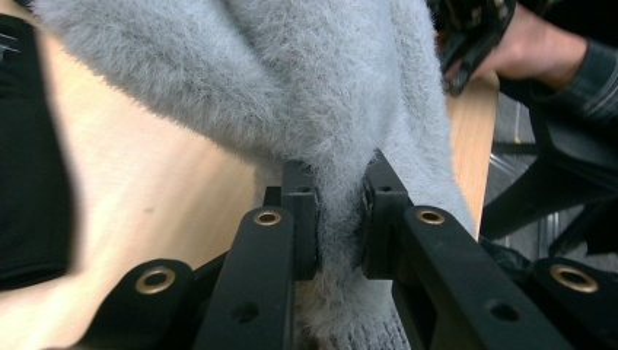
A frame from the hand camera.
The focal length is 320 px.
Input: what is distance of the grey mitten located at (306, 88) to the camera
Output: about 8.9 centimetres
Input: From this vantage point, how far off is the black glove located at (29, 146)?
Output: about 18.1 centimetres
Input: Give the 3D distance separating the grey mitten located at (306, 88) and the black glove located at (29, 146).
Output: about 18.4 centimetres
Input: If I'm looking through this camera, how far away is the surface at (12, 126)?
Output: about 18.1 centimetres
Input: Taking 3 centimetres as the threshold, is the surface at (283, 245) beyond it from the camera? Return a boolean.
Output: true
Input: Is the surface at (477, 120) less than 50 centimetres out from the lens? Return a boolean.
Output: true
